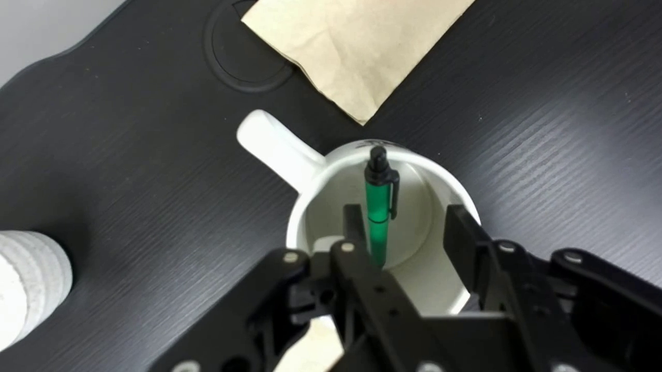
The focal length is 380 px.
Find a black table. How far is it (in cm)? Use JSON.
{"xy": [155, 155], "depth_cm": 27.1}
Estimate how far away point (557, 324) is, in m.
0.083
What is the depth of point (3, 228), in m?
0.280
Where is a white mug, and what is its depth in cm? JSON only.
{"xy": [297, 227], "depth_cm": 17.0}
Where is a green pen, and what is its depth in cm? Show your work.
Position in the image: (379, 206)
Edges: (366, 206), (396, 206)
Size in pixels = 396 − 366 = 30 px
True size ≈ 1.4 cm
Depth = focal length × true size ÷ size in pixels = 380 × 1.4 ÷ 30 = 17.7 cm
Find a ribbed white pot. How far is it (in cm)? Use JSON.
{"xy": [41, 279], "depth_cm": 24.4}
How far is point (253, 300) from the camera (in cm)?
9.8
